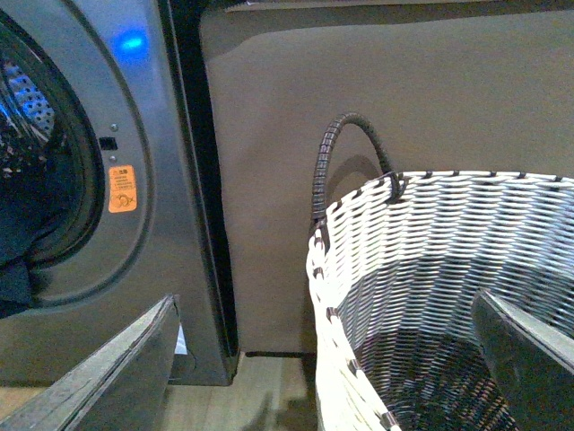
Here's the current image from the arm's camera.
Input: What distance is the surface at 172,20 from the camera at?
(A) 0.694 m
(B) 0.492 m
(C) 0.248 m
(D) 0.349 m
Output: D
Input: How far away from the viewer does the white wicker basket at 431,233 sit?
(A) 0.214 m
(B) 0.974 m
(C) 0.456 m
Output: C
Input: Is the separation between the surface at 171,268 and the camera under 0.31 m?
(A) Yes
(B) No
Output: B
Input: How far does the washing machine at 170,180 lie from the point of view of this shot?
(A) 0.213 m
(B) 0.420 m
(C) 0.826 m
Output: B
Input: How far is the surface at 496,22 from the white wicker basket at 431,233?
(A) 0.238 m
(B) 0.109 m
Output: A
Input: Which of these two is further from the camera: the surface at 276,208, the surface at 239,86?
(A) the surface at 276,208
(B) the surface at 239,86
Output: A
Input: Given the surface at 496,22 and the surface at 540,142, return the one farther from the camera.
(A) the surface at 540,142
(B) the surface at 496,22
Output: A
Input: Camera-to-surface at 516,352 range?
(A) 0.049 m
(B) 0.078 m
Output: B
